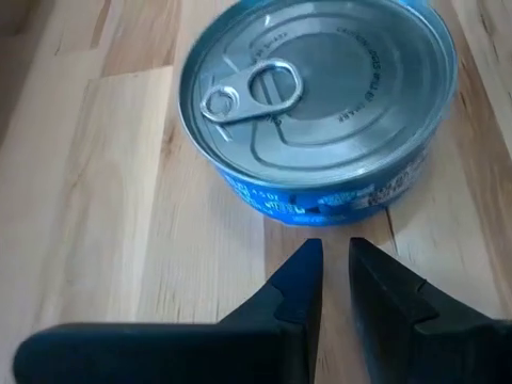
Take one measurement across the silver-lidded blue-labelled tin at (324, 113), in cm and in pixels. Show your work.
Real span ≈ 7.5 cm
Opposite edges: (181, 113), (444, 113)
Span in pixels = 444 - 181 = 263 px
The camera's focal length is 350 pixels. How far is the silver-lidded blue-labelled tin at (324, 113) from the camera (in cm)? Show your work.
Distance from the camera = focal length * real span / span in pixels = 350 * 7.5 / 263 = 10.0 cm
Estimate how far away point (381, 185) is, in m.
0.096
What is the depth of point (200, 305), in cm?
11.3
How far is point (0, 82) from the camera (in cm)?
17.6
